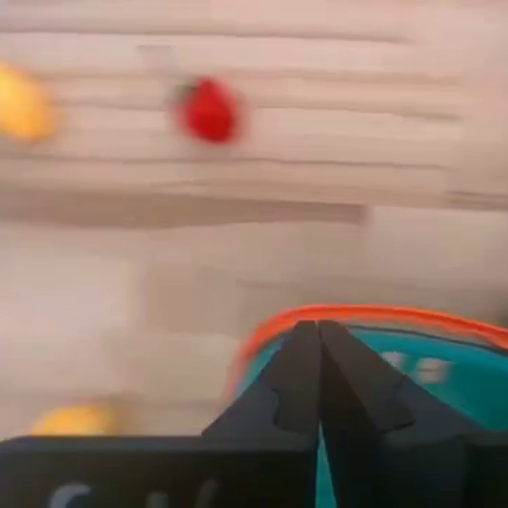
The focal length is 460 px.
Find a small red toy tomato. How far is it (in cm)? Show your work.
Location: (210, 115)
Endpoints: (208, 78), (208, 141)
Span in pixels = 141 - 78 = 63 px
Physical span: about 4.0 cm
Distance from the camera = focal length * physical span / span in pixels = 460 * 4.0 / 63 = 29.2 cm
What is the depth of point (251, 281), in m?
0.312
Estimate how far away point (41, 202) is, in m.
0.333
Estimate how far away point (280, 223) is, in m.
0.313
